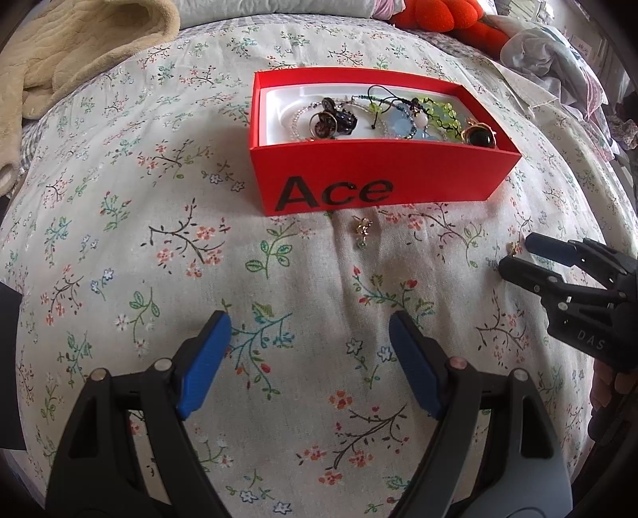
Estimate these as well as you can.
**Question:** Can you see the red box? Answer yes or no.
**Answer:** Yes

**Question:** Give the depth of the surface at 182,357 relative to the camera.
**Answer:** 75 mm

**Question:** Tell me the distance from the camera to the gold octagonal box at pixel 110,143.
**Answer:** Not in view

